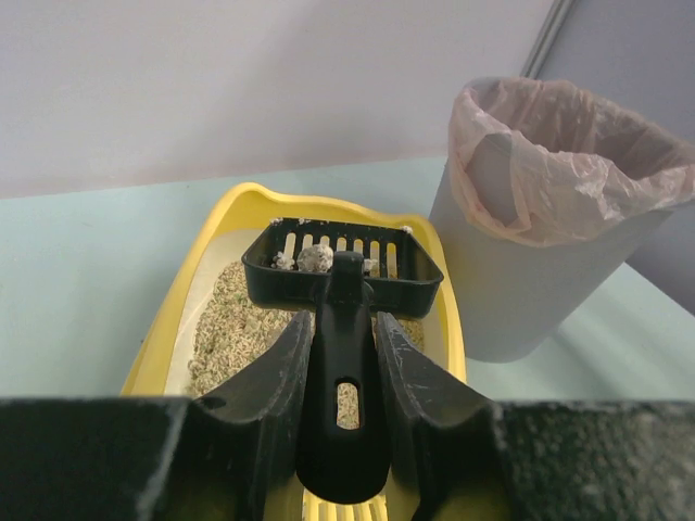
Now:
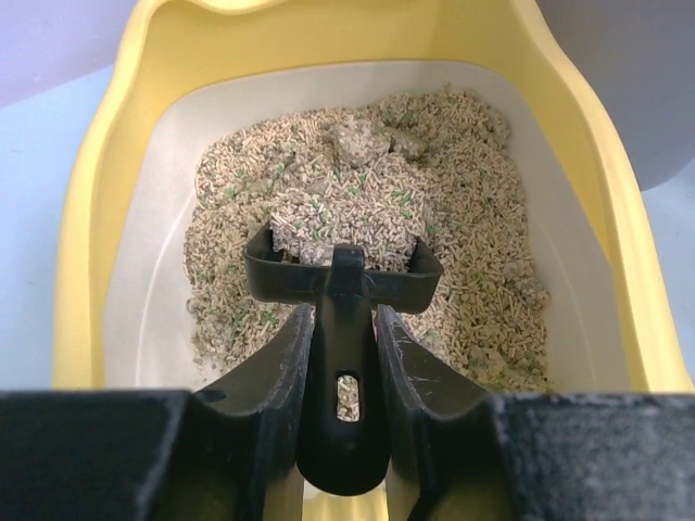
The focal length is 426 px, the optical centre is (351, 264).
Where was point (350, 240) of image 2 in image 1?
hidden
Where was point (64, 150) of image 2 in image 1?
[120, 233]
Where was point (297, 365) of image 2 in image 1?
on the gripper
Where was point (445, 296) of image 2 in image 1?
hidden
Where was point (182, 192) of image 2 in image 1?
[206, 288]
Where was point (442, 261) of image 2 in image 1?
hidden
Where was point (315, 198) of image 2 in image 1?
hidden
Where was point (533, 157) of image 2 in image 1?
[431, 324]
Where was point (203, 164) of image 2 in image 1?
[224, 273]
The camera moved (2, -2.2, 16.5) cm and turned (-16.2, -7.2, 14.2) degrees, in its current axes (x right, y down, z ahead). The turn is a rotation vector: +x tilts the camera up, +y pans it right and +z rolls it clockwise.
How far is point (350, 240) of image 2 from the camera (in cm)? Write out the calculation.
In image 1: hidden, so can't triangulate
Estimated depth ≈ 24.3 cm
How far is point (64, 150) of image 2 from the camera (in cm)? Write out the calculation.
In image 1: (120, 233)
Lens distortion: small
With the camera's turn undone = (120, 233) rotated by (16.2, 7.2, -14.2) degrees = (162, 165)
Parallax in x = 162 − 64 = 98 px
Pixels from centre = 162 − 351 = -189 px
Depth = (focal length × move right − pixels from centre × move ahead) ÷ parallax = (426 × 2 − (-189) × 16.5) ÷ 98 = (852 − (-3118.5)) ÷ 98 = 3970.5 ÷ 98 = 40.5 cm
